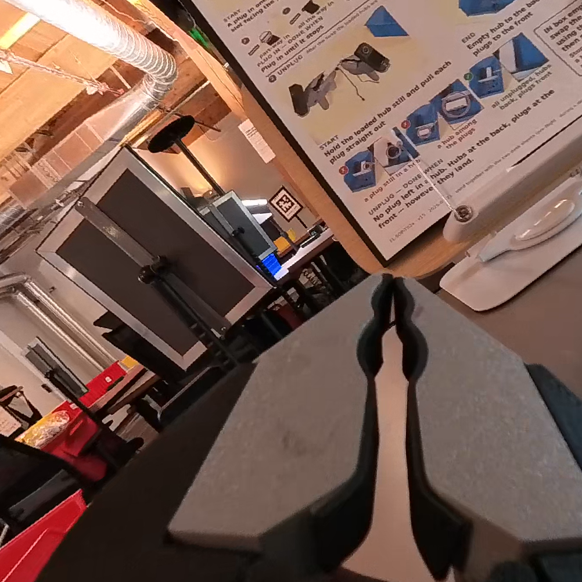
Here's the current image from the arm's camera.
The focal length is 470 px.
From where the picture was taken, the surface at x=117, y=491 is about 7.6 cm away.
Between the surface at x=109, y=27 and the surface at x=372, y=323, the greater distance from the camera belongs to the surface at x=109, y=27.
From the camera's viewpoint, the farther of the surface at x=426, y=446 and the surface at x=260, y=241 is the surface at x=260, y=241.
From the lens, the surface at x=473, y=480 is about 6.6 cm away.
